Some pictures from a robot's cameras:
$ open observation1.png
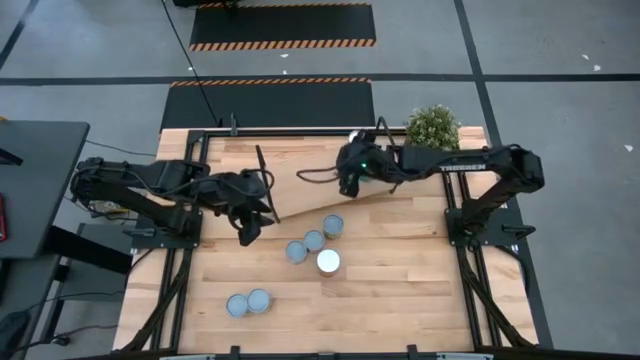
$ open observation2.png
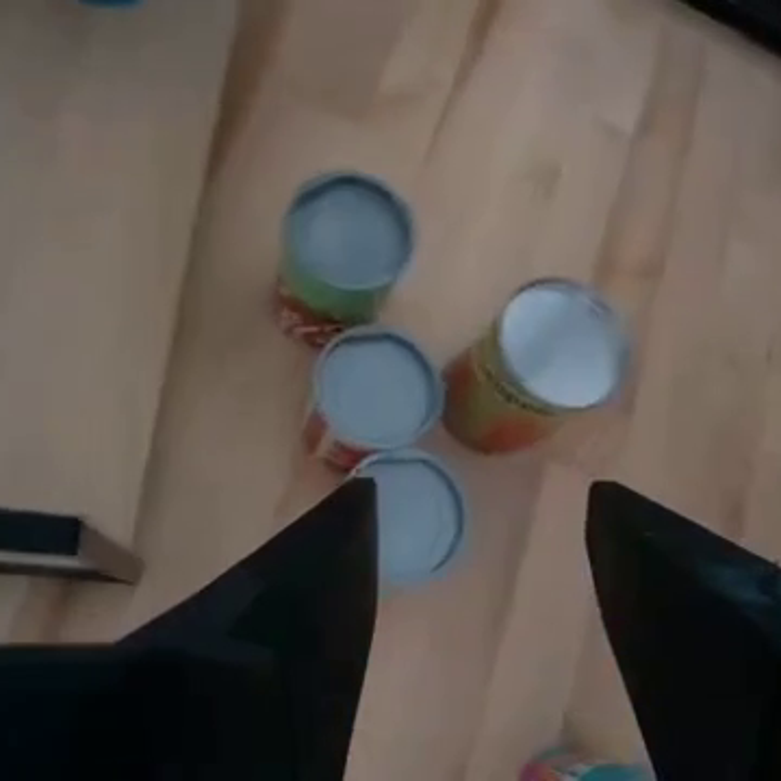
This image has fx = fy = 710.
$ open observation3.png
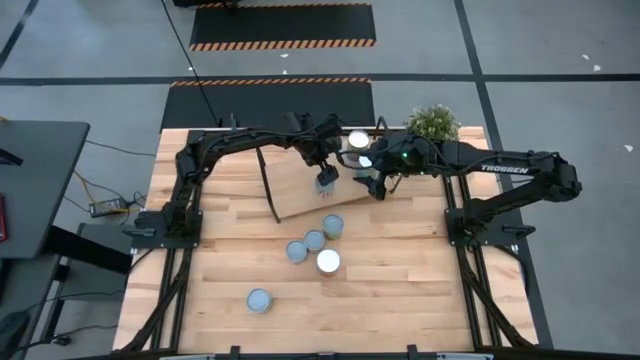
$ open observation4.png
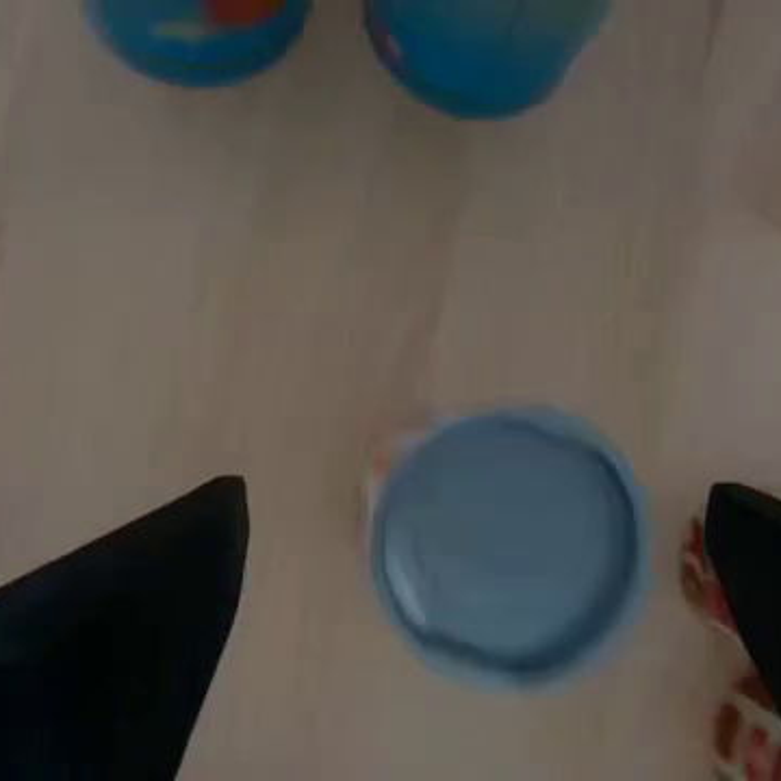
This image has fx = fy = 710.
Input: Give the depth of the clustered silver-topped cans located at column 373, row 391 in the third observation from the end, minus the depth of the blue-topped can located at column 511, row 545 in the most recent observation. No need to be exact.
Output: 19 cm.
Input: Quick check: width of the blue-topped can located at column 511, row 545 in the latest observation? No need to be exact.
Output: 6 cm.
